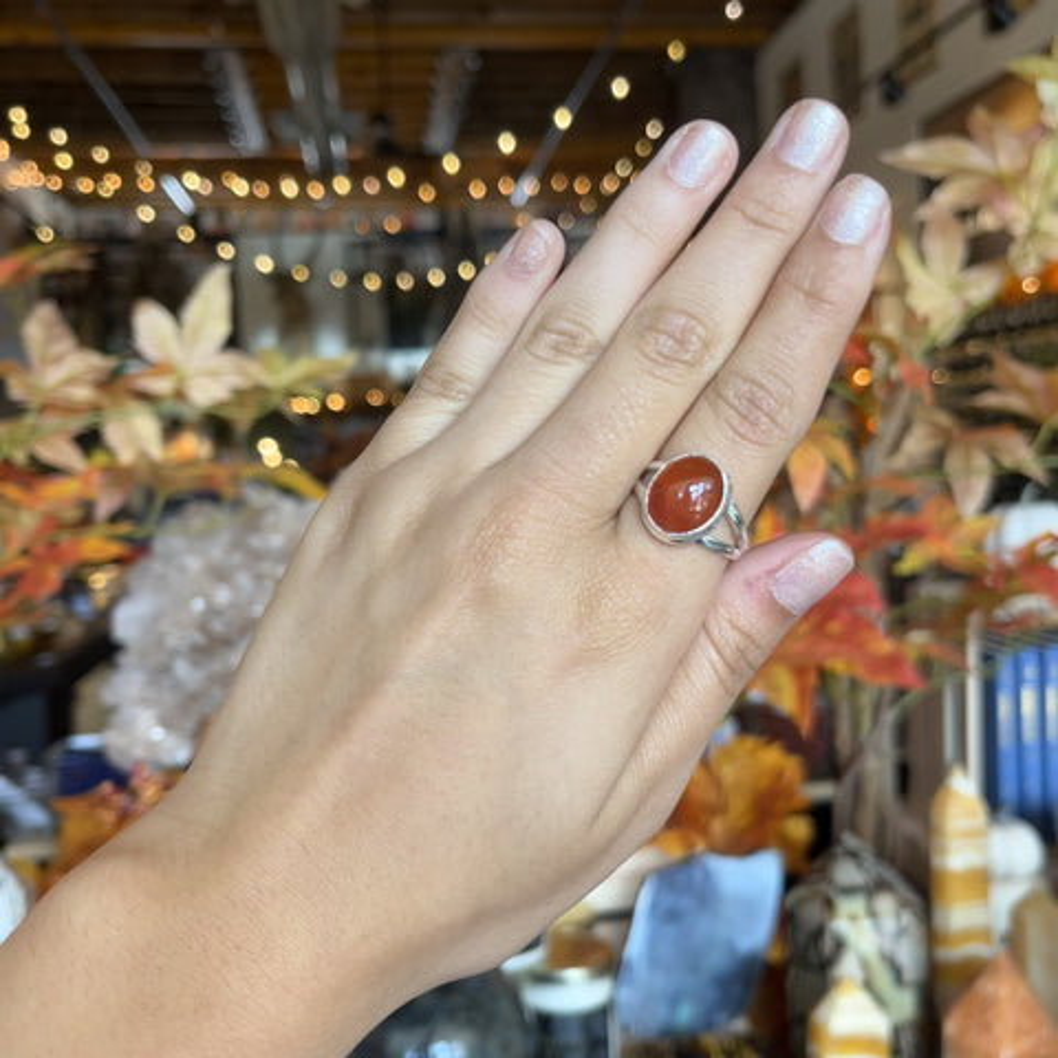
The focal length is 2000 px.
- So how far away from us is the silver ring near x=693, y=505 in this picture?
- 331 mm
- Is the silver ring near x=693, y=505 more than 40 mm wide, edge to edge? True or false?
- false
- Determine the physical width of the orange gemstone.
- 12 mm
- Work out how far the orange gemstone is from the camera's viewpoint.
- 332 mm
